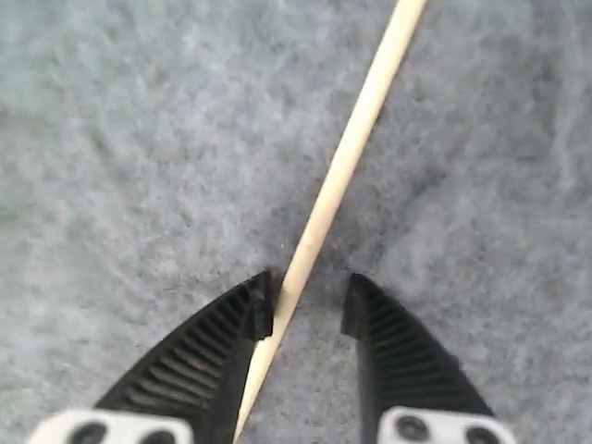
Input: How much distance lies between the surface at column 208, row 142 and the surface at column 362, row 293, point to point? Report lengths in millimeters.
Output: 57 mm
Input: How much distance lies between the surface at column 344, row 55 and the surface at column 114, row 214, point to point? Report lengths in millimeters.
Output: 74 mm
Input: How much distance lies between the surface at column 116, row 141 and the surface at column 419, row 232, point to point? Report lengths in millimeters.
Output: 85 mm
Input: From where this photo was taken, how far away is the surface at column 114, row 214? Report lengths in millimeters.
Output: 115 mm
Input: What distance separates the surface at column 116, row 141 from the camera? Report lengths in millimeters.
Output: 108 mm
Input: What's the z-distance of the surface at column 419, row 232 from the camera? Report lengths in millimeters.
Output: 117 mm
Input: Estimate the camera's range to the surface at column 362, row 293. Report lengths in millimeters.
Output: 113 mm
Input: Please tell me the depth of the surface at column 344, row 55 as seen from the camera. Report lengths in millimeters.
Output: 102 mm
